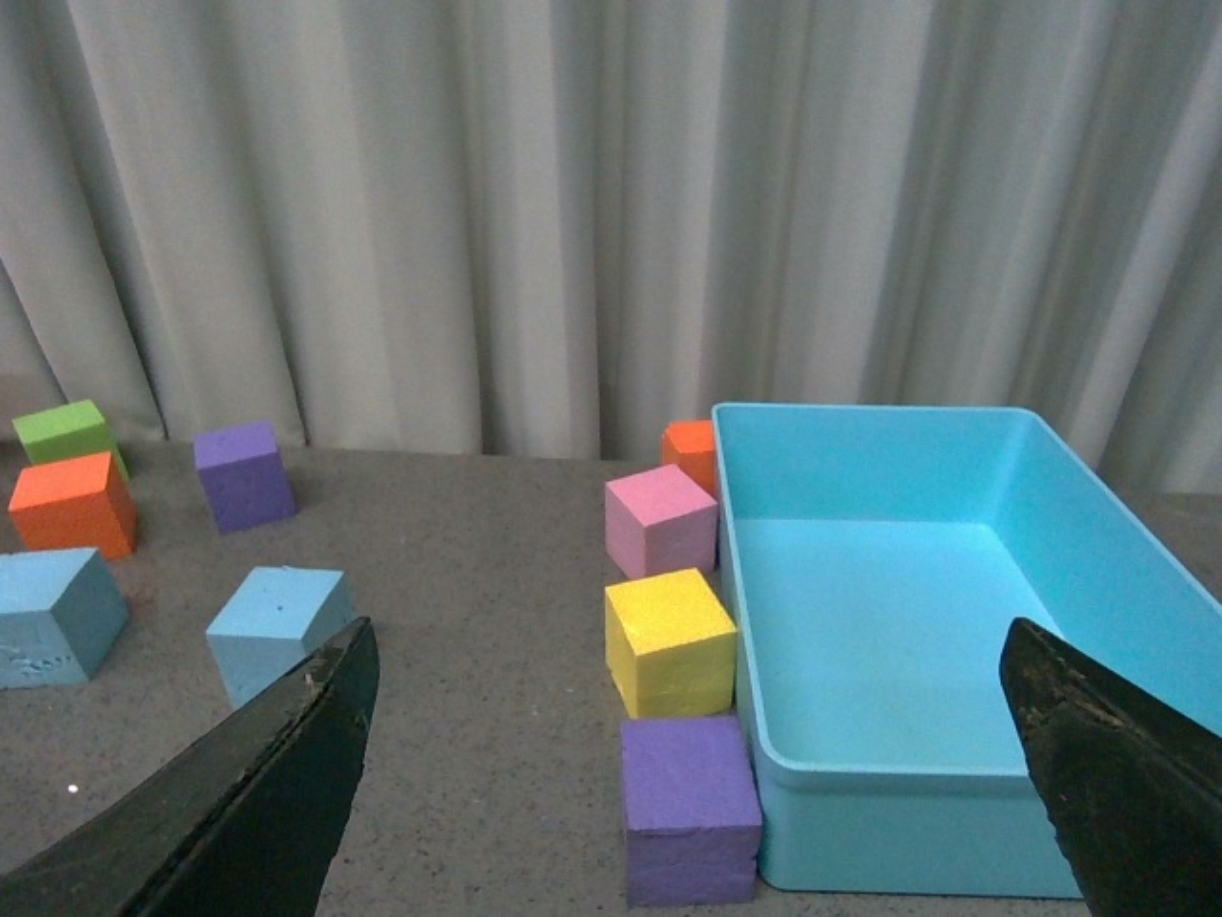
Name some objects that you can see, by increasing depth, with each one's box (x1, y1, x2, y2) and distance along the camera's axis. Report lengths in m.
purple block: [621, 716, 762, 906]; 0.325 m
yellow block: [605, 569, 737, 718]; 0.409 m
light blue block: [206, 567, 353, 709]; 0.426 m
light blue block: [0, 548, 128, 690]; 0.447 m
pink block: [605, 464, 718, 579]; 0.512 m
orange block: [8, 451, 137, 560]; 0.549 m
blue plastic bin: [714, 403, 1222, 898]; 0.567 m
purple block: [195, 420, 296, 533]; 0.589 m
orange block: [661, 420, 718, 499]; 0.597 m
gray curtain: [0, 0, 1222, 491]; 0.611 m
green block: [13, 399, 128, 480]; 0.630 m

